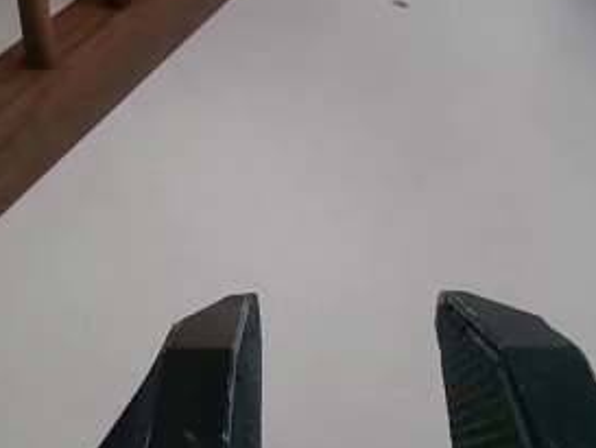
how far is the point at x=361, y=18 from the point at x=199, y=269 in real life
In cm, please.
Approx. 13.2 centimeters.
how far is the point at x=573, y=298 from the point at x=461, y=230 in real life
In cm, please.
Approx. 3.2 centimeters.
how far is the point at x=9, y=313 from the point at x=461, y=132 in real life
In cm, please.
Approx. 13.6 centimeters.
